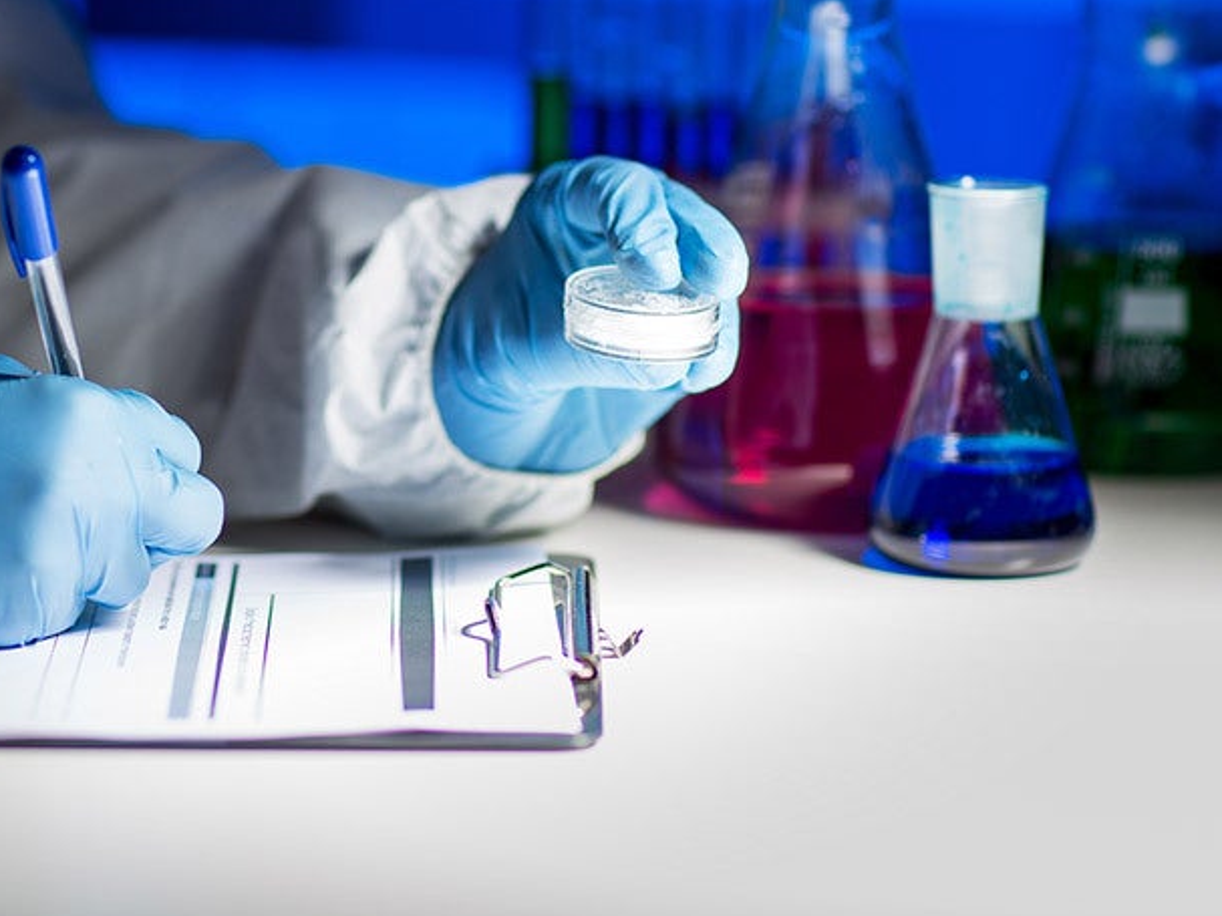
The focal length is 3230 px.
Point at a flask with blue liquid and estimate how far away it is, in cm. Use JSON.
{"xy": [985, 403], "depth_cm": 107.7}
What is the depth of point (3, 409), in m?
1.008
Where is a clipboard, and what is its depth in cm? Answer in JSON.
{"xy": [250, 659], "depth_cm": 99.4}
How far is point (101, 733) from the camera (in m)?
0.938
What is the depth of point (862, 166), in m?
1.147
